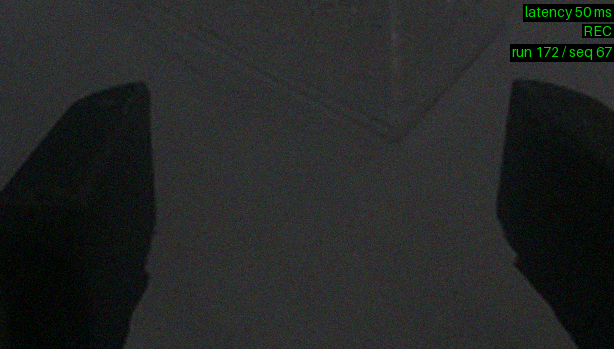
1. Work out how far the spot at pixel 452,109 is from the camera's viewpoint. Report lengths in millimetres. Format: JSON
{"result_mm": 263}
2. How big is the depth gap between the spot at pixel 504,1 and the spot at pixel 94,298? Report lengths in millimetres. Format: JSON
{"result_mm": 203}
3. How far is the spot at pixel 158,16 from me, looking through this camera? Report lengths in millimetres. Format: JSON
{"result_mm": 314}
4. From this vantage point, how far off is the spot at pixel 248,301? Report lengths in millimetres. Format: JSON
{"result_mm": 220}
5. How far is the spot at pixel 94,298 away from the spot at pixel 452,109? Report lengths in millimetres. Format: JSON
{"result_mm": 208}
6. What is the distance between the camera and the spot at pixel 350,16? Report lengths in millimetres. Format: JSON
{"result_mm": 229}
